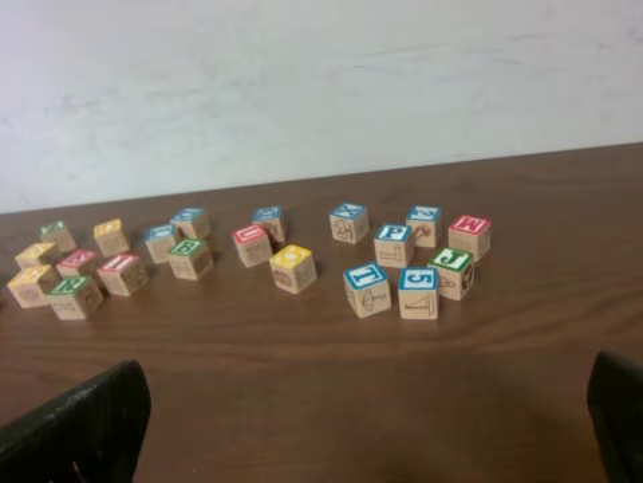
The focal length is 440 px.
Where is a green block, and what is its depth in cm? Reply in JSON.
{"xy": [452, 259], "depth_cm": 36.4}
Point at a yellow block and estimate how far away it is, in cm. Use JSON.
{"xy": [294, 254], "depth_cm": 40.2}
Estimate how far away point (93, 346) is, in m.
0.375
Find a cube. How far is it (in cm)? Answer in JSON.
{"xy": [347, 219], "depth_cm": 44.8}
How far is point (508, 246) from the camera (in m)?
0.420
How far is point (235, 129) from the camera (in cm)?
59.5
